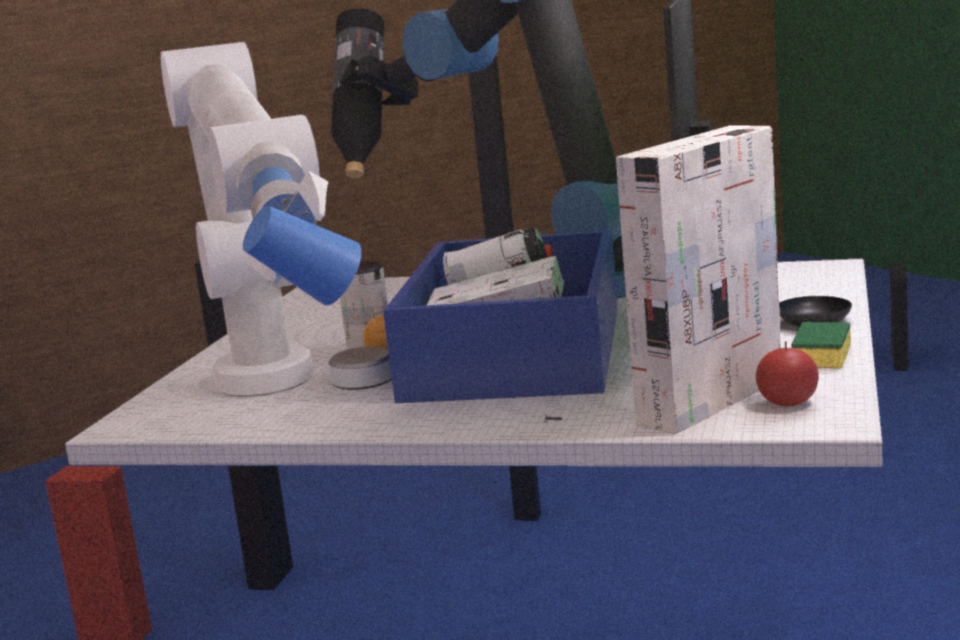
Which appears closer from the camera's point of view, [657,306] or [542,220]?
[657,306]

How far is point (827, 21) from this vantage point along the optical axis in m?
5.285

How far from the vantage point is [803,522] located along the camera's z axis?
10.242 ft

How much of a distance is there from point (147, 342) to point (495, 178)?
1.683 meters

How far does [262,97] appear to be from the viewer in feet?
14.136

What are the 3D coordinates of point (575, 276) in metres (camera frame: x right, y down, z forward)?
(0.141, -0.064, 1.898)

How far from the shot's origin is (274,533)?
3065 millimetres

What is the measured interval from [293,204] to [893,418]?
9.084ft

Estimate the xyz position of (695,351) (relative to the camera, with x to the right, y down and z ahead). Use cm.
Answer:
(23.5, 3.4, 140.6)

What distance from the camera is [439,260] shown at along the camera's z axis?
1.866 m

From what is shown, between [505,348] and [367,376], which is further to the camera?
[367,376]

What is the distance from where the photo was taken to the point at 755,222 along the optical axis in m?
1.458

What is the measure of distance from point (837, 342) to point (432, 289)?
0.562 metres

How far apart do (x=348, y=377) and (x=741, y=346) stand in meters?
0.507

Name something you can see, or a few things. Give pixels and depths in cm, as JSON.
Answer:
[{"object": "jar", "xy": [495, 255], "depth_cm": 171.1}, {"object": "bottle", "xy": [356, 95], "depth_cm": 224.0}]

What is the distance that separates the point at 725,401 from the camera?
1.458 m

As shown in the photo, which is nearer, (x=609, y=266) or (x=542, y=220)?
(x=609, y=266)

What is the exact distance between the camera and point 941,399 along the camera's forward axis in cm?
382.2
